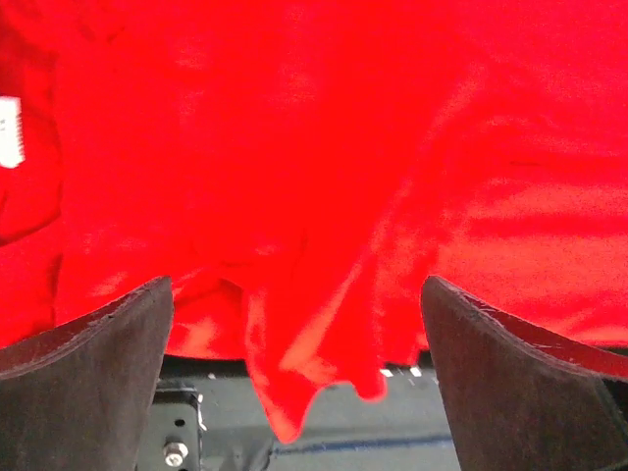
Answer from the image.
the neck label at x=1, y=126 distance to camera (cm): 15.9
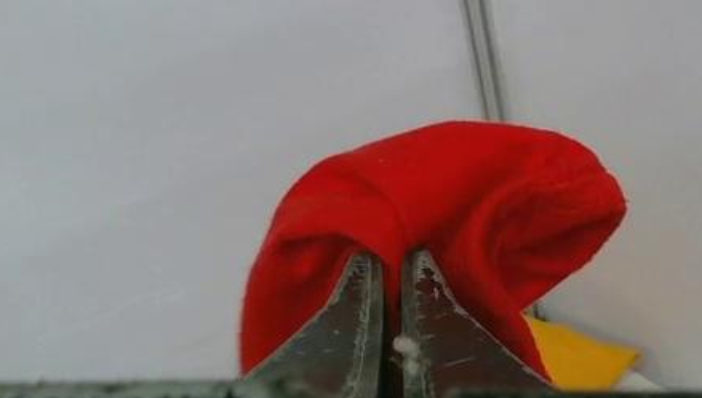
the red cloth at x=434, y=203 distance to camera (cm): 13.9
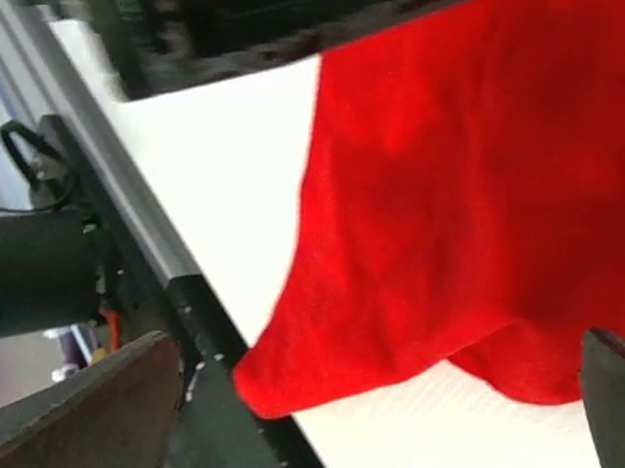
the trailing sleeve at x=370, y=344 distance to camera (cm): 22.7
